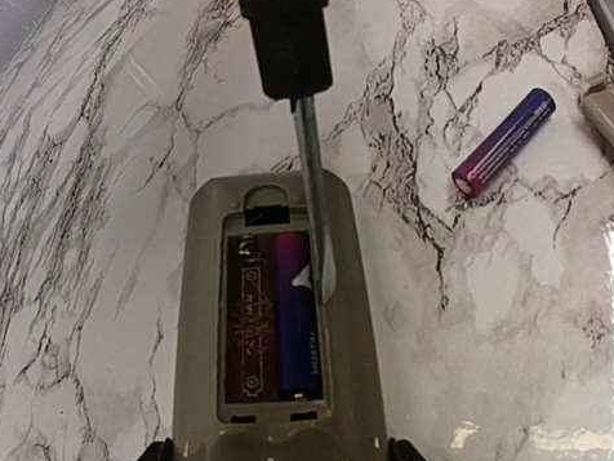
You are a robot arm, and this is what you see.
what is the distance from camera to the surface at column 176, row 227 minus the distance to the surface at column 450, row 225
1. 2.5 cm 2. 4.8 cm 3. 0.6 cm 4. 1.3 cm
2. 4.8 cm
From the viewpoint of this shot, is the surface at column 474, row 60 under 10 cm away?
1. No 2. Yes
1. No
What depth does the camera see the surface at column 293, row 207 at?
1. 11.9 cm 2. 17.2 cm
1. 11.9 cm
